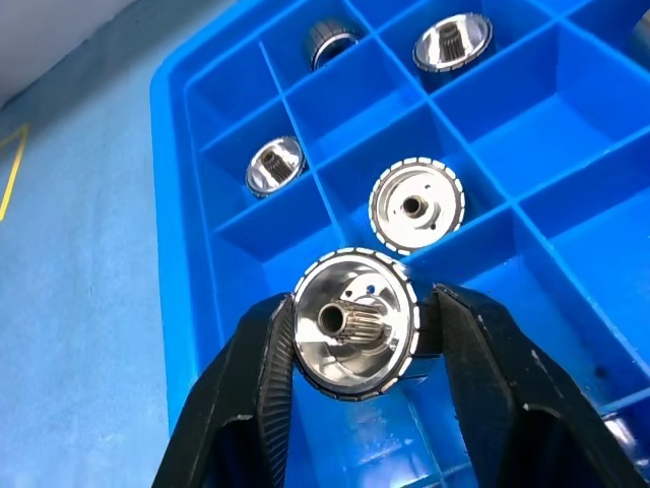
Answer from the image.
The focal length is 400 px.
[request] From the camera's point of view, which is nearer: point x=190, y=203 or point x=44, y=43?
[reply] That's point x=190, y=203.
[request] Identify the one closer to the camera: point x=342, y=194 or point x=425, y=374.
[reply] Looks like point x=425, y=374.
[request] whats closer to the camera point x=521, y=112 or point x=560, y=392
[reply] It looks like point x=560, y=392 is nearer.
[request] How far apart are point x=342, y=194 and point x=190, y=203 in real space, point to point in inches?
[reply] Looks like 2.6 inches.
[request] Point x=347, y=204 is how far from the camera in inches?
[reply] 7.2 inches or so.
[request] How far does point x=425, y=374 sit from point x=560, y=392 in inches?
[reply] roughly 1.6 inches
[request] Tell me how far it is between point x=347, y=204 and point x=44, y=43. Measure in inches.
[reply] The distance is about 19.4 inches.
